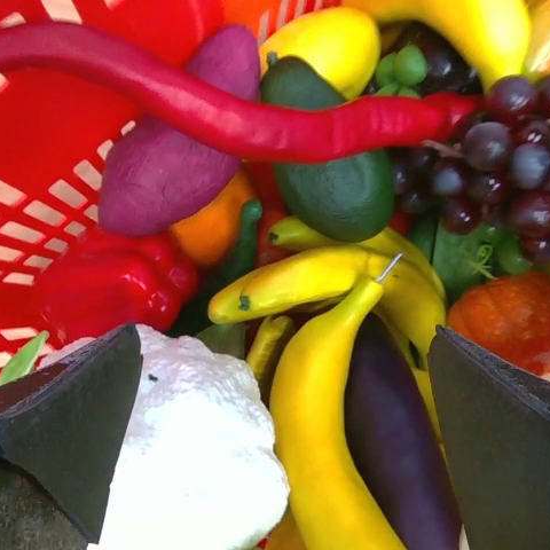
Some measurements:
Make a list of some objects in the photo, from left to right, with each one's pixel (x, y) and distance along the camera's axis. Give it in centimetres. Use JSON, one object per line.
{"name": "red bell pepper", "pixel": [104, 282], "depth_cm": 25.0}
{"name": "purple sweet potato", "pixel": [156, 177], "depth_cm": 22.6}
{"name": "white cauliflower", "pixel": [197, 468], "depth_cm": 17.8}
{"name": "yellow banana", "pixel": [273, 334], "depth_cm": 25.9}
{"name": "yellow banana", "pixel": [290, 233], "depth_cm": 27.4}
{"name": "yellow banana", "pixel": [331, 505], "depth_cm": 20.1}
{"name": "yellow lemon", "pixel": [343, 45], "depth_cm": 26.8}
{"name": "green avocado", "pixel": [350, 199], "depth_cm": 23.8}
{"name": "purple eggplant", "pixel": [392, 442], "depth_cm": 23.1}
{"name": "yellow banana", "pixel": [410, 303], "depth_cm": 29.5}

